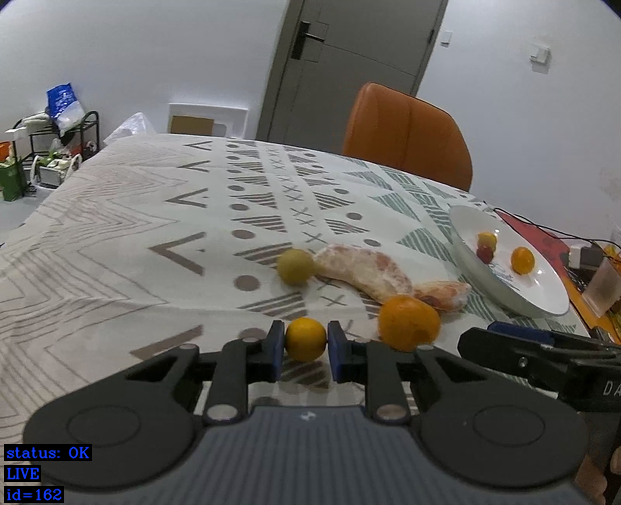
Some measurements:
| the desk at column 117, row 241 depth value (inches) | 7.5 |
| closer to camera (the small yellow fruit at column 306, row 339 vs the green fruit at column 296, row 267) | small yellow fruit |
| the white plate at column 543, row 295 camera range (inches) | 11.2 |
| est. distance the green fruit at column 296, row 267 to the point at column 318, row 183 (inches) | 7.0 |
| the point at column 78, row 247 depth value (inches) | 6.8 |
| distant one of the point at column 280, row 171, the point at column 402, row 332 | point at column 280, row 171 |
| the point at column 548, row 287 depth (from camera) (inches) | 11.4 |
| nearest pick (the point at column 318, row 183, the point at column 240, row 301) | point at column 240, row 301 |
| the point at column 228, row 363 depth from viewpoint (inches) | 3.2 |
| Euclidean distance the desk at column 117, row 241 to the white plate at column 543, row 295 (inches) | 18.7 |
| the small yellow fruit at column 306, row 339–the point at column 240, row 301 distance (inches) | 2.8 |
